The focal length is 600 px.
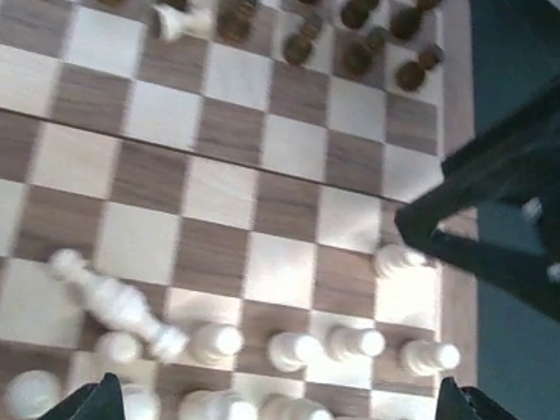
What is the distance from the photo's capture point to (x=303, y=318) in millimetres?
255

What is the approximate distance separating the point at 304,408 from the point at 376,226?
0.093 meters

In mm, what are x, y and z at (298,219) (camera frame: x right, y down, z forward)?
(8, 4, 268)

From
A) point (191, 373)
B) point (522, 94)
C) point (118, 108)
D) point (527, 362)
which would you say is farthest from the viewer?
point (522, 94)

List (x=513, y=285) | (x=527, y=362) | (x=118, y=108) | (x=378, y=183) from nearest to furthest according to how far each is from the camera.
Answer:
(x=513, y=285) → (x=118, y=108) → (x=378, y=183) → (x=527, y=362)

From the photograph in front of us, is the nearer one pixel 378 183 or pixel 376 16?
pixel 378 183

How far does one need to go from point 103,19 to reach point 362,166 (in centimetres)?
13.6

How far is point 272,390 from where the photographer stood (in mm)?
243

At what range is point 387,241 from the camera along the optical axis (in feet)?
0.919

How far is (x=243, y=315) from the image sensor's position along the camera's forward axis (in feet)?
0.811

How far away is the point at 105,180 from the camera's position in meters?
0.244

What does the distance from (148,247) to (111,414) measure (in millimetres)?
157

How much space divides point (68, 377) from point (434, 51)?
0.218 metres

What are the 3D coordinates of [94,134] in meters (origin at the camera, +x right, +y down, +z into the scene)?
(-0.077, -0.031, 0.248)

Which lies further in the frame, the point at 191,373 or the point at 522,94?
the point at 522,94

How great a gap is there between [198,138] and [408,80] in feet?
0.378

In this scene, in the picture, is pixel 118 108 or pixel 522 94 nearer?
pixel 118 108

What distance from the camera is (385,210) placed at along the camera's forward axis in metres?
0.285

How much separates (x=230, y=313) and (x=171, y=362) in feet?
0.101

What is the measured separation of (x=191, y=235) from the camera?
0.818ft

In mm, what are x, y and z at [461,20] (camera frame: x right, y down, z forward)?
(103, -108, 341)

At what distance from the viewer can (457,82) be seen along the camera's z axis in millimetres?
325

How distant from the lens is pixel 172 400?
0.751 feet
